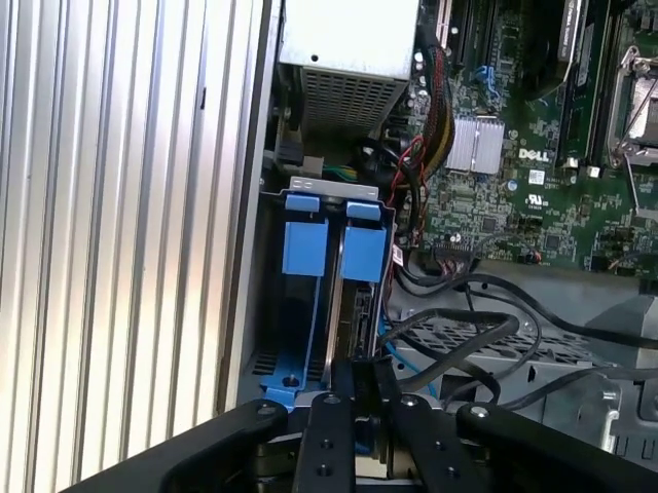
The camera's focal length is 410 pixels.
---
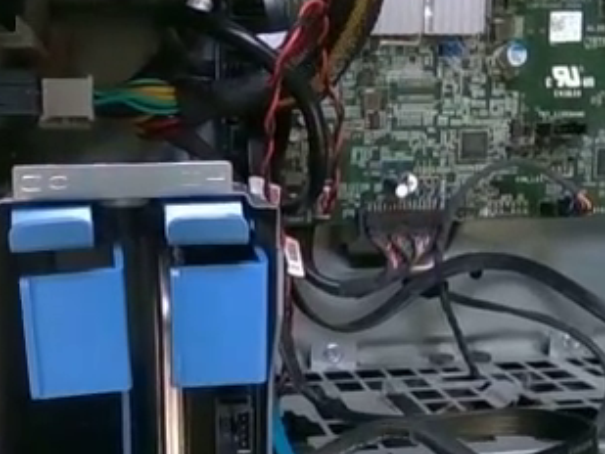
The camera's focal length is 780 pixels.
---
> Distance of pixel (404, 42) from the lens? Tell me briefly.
That's 30.5 cm.
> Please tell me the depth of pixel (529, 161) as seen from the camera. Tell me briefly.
Roughly 32.5 cm.
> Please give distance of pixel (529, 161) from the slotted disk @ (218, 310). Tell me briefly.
Around 20.1 cm.
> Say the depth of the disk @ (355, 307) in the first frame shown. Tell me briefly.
Depth: 21.0 cm.
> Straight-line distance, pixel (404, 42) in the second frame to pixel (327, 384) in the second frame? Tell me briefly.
Roughly 13.2 cm in a straight line.
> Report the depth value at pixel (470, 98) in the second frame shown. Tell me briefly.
I'd say 31.5 cm.
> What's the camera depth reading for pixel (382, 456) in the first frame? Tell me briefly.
It's roughly 10.3 cm from the lens.
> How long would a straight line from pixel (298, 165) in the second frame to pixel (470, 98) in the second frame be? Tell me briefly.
About 8.4 cm apart.
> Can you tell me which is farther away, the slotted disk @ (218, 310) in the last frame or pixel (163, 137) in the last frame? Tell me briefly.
Pixel (163, 137) in the last frame, I'd say.
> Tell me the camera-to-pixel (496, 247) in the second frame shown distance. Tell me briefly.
33.8 cm or so.
